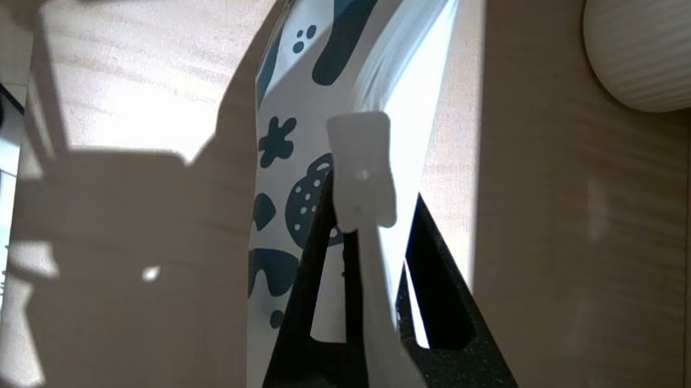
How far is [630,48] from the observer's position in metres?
0.282

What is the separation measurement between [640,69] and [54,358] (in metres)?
0.303

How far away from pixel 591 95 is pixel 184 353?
0.256 meters

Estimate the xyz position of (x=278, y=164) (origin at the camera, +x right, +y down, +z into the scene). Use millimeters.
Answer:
(-17, -8, 140)

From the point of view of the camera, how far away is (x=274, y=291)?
12.8 cm

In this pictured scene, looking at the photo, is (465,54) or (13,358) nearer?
(13,358)

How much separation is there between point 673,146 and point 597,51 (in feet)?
0.264

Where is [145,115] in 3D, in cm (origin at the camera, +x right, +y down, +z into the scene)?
(-8.5, -3.3, 22.6)

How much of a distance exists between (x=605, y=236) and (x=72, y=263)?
0.268 m

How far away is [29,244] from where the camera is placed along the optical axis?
0.205 m

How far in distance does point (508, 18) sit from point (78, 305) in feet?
0.831

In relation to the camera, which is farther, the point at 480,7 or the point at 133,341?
the point at 480,7

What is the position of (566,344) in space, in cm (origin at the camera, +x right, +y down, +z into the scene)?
(11.4, 7.8, 28.4)

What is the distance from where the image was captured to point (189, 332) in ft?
0.717

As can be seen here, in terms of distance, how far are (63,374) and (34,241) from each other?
5.3 cm

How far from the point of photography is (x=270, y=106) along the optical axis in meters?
0.151

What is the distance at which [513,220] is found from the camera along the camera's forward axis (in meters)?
0.284

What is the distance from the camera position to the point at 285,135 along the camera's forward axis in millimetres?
141

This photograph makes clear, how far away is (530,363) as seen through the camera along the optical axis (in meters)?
0.275

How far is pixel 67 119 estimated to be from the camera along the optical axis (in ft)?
0.710

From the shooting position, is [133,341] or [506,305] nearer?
[133,341]
